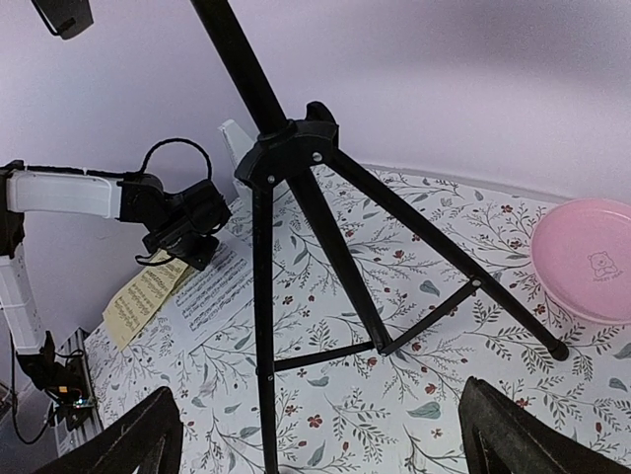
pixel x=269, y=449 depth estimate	26.3 cm
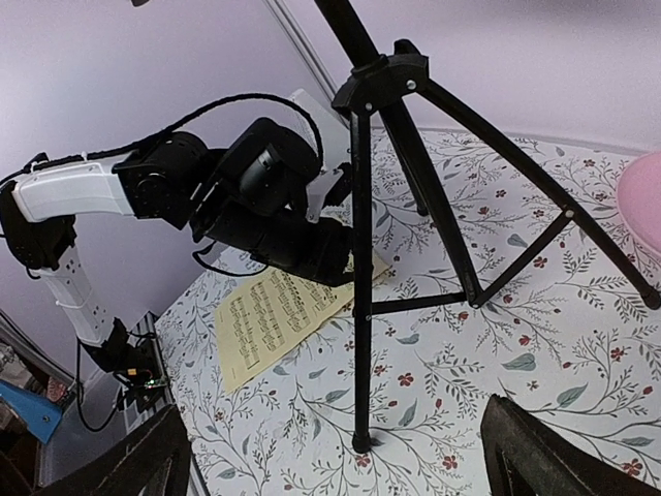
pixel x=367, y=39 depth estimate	19.3 cm
